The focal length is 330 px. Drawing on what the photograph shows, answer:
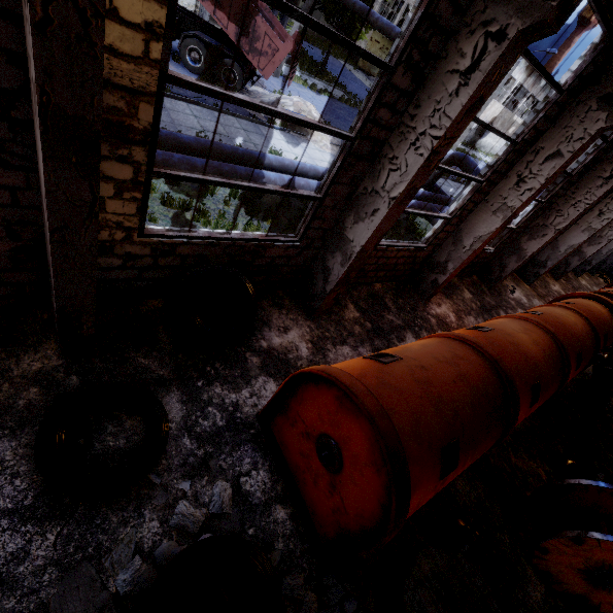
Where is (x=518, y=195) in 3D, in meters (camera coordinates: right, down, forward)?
(5.12, -2.66, 7.94)

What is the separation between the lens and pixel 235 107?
14.8 meters

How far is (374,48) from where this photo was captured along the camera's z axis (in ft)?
137

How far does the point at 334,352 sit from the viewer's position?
6.94m

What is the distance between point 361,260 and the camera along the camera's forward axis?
6.40 m

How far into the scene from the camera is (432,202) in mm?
15489

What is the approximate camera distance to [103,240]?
4.45m

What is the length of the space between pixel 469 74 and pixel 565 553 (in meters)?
7.26

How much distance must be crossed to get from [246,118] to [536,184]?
11576mm

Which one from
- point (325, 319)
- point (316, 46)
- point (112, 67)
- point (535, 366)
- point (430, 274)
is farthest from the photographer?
point (316, 46)

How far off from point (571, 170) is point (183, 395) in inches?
495

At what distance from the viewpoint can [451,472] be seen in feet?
13.1

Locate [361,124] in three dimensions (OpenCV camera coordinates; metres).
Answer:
(0.82, -2.69, 4.96)

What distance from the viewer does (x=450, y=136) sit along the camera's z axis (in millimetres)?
4819

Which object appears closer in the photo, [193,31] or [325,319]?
[325,319]

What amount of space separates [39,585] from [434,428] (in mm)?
4263

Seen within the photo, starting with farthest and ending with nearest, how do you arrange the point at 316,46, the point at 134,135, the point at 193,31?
the point at 316,46 > the point at 193,31 > the point at 134,135

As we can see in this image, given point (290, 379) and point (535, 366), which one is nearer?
point (290, 379)

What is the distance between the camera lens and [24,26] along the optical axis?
270cm

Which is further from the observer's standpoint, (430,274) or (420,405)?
(430,274)

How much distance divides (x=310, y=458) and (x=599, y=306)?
37.6 feet

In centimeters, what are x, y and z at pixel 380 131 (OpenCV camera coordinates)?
(116, -272, 520)

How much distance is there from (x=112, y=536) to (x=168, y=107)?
1290 centimetres
